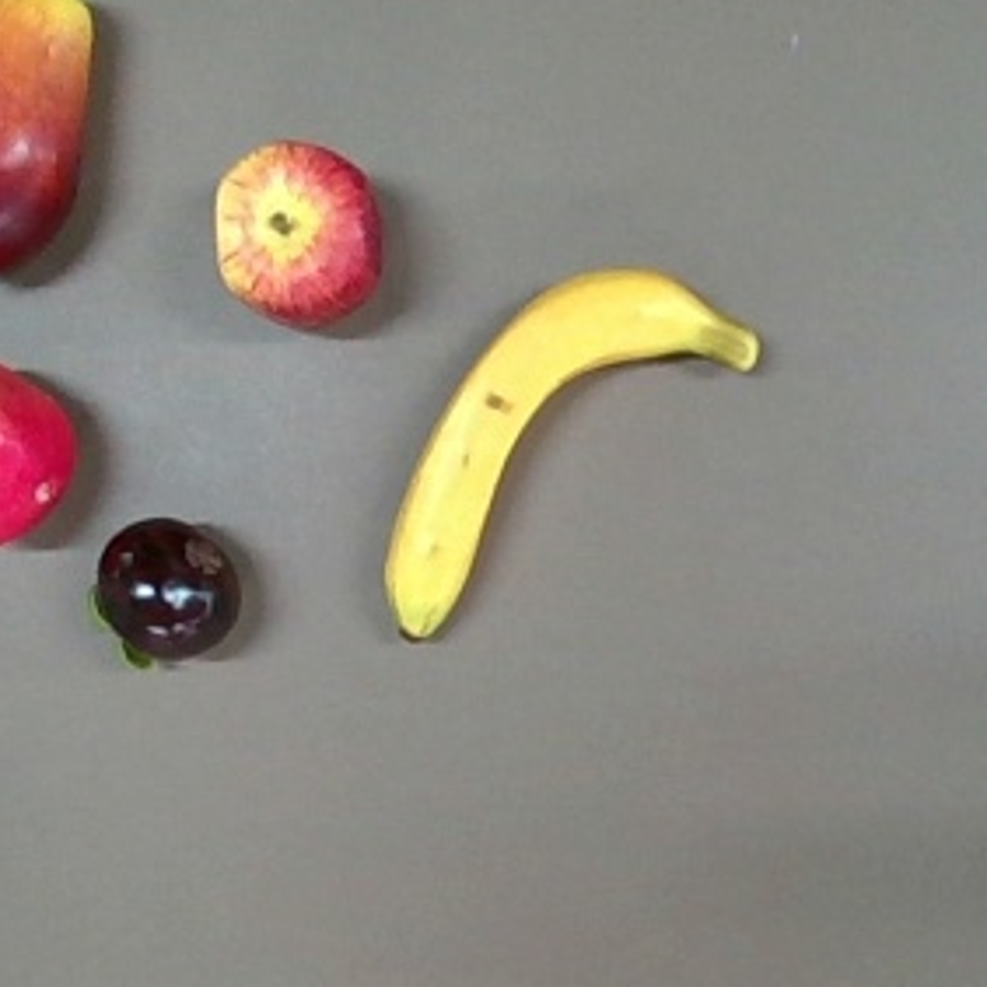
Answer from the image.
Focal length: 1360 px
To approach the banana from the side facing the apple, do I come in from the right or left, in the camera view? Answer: left
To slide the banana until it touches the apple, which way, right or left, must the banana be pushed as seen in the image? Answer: left
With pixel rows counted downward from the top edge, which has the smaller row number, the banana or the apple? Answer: the apple
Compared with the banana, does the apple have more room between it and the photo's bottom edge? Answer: yes
